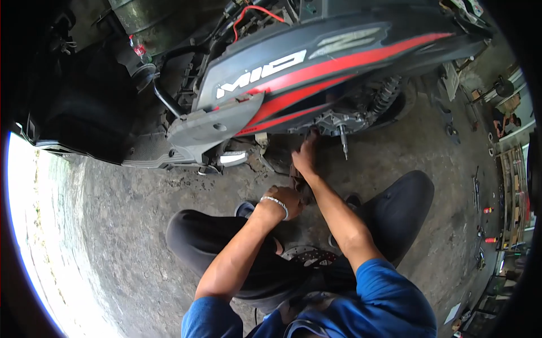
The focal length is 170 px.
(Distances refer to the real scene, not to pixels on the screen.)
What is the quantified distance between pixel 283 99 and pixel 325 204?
30.1cm

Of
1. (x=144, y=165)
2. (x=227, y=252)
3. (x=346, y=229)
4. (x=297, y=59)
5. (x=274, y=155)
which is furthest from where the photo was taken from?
(x=274, y=155)

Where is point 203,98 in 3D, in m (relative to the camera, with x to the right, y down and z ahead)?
(-0.101, -0.103, 0.215)

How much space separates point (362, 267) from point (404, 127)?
94.1 centimetres

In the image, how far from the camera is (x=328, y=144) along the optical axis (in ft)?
2.632

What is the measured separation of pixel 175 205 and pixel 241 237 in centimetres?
57.1

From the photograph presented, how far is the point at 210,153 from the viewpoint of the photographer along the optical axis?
45.5 centimetres

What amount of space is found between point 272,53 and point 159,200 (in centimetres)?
82.6

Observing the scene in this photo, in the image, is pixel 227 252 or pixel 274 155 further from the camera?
pixel 274 155

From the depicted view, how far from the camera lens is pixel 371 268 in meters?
0.232

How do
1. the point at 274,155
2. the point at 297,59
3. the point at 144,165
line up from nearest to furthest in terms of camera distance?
the point at 297,59 < the point at 144,165 < the point at 274,155

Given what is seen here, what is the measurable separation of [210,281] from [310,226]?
53.6 centimetres

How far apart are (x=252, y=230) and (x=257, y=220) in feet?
0.068

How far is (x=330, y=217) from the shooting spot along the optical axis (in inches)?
15.49

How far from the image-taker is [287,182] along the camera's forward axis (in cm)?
76.0

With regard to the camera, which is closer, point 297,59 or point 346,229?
point 297,59

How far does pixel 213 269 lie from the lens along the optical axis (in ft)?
0.931

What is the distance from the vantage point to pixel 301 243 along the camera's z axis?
72.4 cm

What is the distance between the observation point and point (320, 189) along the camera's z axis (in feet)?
1.457

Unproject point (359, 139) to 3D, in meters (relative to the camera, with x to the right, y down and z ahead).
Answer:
(0.418, -0.163, 0.786)

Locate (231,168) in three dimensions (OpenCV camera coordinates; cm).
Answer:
(-19.8, -1.2, 75.9)

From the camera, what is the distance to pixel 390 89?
308 millimetres

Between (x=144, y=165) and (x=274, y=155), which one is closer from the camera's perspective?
(x=144, y=165)
